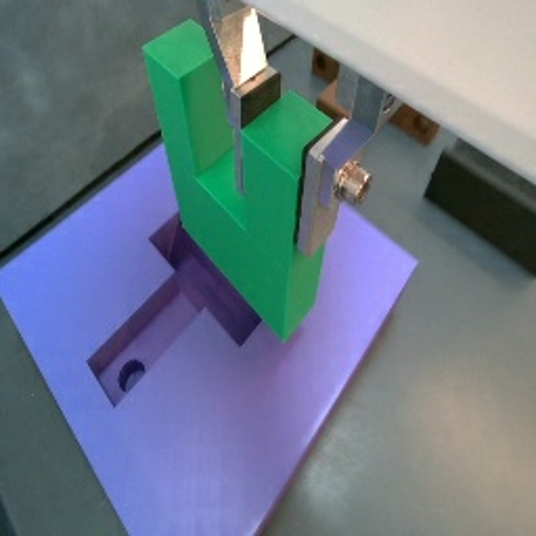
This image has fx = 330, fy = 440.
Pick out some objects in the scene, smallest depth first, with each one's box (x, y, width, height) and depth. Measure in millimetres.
- purple board: [0, 147, 415, 389], 196 mm
- black rectangular block: [425, 142, 111, 132], 308 mm
- brown block: [316, 80, 124, 64], 396 mm
- brown block: [312, 48, 27, 34], 459 mm

